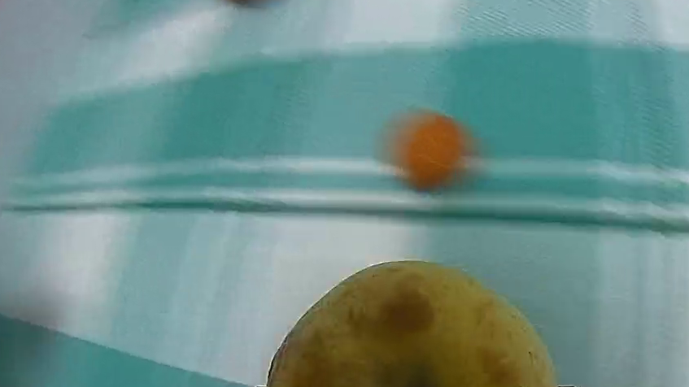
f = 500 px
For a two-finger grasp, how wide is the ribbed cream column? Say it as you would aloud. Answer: not visible
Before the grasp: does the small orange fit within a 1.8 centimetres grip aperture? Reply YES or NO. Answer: NO
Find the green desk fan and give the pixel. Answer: green desk fan not found
